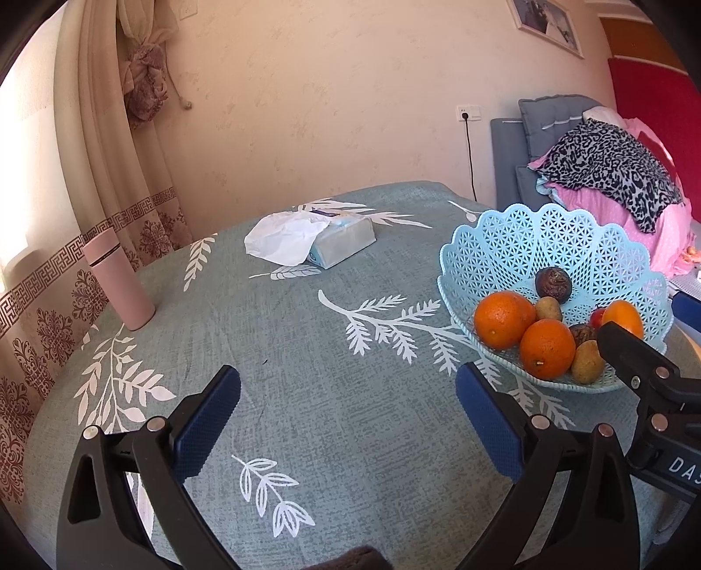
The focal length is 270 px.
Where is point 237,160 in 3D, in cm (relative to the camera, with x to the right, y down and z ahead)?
(-48.7, -57.0, 102.6)

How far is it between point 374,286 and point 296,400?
5.93 inches

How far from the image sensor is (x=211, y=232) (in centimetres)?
114.0

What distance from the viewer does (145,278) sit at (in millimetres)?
460

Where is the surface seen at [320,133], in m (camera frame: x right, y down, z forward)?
(-0.121, -0.704, 1.066)

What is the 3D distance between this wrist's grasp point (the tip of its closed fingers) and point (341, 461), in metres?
0.076

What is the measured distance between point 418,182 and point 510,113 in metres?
1.405

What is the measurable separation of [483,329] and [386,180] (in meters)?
1.235

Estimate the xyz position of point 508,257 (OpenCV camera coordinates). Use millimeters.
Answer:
(169, -34, 245)

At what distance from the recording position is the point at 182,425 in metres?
0.064

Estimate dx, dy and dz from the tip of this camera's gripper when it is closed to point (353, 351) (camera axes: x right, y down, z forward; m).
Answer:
(0.006, 0.018, 0.095)

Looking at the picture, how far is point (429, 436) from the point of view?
14.8 centimetres

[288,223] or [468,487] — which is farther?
[288,223]

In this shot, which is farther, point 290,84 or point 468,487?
point 290,84

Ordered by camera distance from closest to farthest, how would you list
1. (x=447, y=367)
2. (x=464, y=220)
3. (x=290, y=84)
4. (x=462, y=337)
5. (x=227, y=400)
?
(x=227, y=400), (x=447, y=367), (x=462, y=337), (x=464, y=220), (x=290, y=84)

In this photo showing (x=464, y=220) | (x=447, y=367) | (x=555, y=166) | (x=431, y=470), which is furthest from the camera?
(x=555, y=166)

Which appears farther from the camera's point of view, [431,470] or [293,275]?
[293,275]

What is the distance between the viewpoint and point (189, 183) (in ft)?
3.287

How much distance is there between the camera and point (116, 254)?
0.966ft

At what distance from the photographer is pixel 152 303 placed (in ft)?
1.290

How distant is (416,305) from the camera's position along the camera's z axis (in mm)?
256

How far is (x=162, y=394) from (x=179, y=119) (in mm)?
1199

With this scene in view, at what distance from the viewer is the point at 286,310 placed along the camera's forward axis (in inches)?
11.52

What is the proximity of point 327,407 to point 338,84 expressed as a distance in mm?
1282

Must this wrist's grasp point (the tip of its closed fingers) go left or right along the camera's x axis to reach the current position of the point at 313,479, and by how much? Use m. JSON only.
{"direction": "left", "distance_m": 0.021}

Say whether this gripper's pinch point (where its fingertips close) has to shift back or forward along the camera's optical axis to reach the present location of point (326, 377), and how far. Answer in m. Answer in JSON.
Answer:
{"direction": "forward", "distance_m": 0.077}
